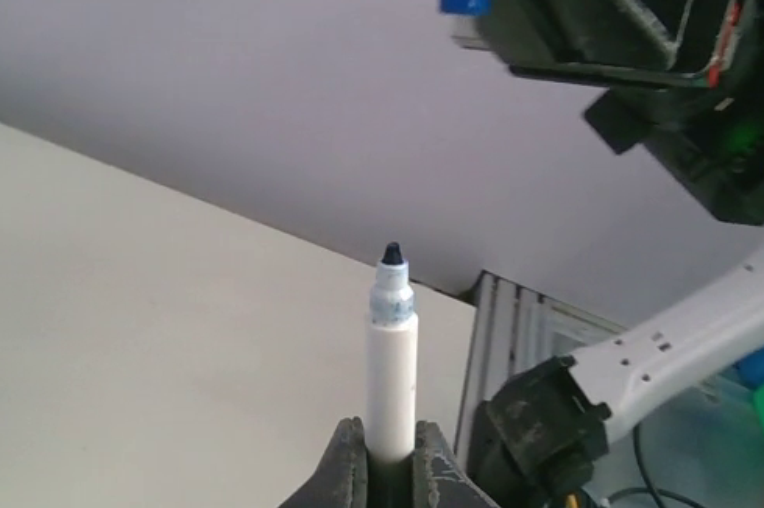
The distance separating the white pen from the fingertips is 1.8 in.
